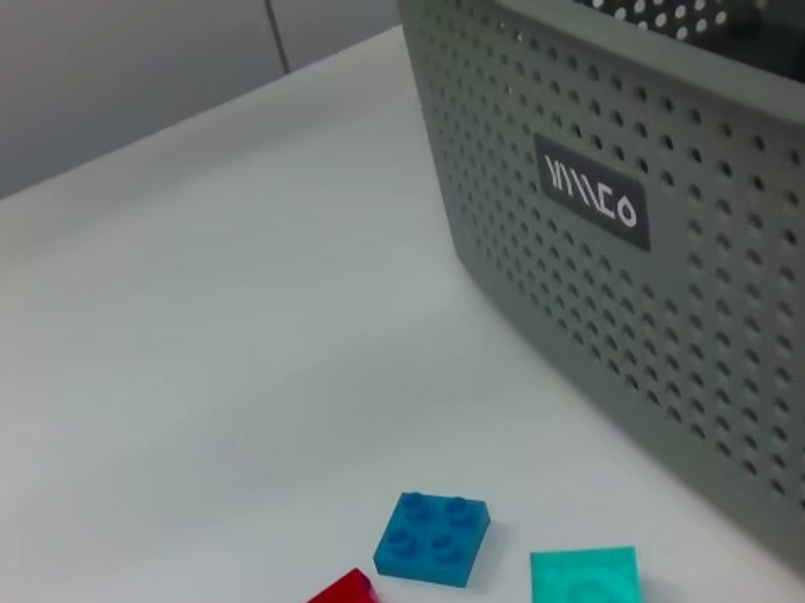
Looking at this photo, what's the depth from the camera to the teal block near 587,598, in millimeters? 310 mm from the camera.
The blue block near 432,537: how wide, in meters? 0.032 m or so.
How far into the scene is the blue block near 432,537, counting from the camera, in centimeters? Close to 34.4 cm.
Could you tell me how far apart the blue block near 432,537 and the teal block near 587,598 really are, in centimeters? About 5.6 cm, straight-line.
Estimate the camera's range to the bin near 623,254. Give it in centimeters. 30.1 cm.
